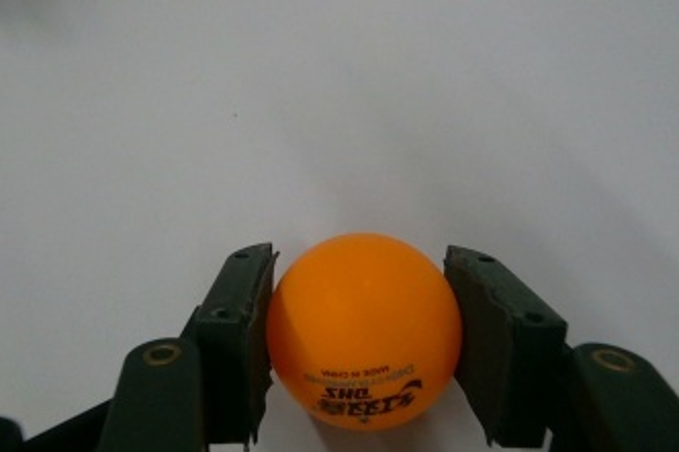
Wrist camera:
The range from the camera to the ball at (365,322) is 63 mm.
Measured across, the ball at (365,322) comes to 32 mm.
